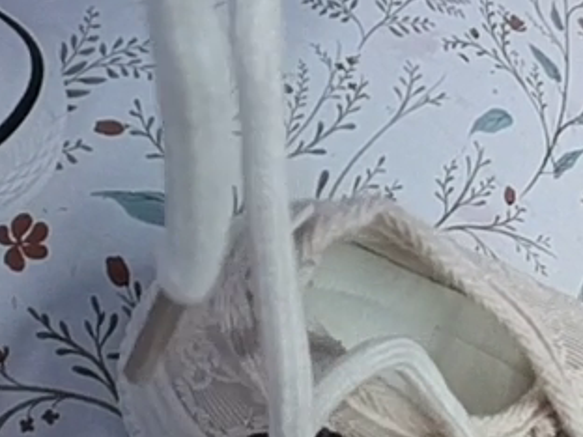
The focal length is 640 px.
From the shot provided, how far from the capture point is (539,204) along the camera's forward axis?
240mm

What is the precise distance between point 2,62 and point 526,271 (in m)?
0.187

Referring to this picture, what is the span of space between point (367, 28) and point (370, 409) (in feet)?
0.607

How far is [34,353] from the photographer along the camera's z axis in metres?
0.161

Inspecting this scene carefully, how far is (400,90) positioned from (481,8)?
83 mm

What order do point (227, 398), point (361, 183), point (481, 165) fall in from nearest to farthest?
point (227, 398)
point (361, 183)
point (481, 165)

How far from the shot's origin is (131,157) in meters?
0.197

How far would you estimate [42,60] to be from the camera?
0.156m

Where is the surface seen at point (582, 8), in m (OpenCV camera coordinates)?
(0.166, -0.115, 0.321)

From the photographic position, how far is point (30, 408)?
0.154 meters

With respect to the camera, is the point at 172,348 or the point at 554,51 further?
the point at 554,51

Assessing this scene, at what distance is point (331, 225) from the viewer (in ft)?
0.350

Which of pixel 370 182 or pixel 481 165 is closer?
pixel 370 182

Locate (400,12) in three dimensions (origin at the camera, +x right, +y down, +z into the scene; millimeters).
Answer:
(49, -90, 268)

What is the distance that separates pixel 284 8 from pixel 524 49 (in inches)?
4.76

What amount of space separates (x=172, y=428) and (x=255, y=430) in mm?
21

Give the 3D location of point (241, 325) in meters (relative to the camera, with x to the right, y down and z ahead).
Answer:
(-0.009, 0.019, 0.113)

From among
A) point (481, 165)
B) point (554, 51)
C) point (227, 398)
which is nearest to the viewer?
point (227, 398)

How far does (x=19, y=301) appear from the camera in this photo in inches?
6.52

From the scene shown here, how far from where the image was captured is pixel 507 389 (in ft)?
0.435

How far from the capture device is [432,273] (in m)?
0.125

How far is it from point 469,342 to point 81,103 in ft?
0.462

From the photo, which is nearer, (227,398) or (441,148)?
(227,398)
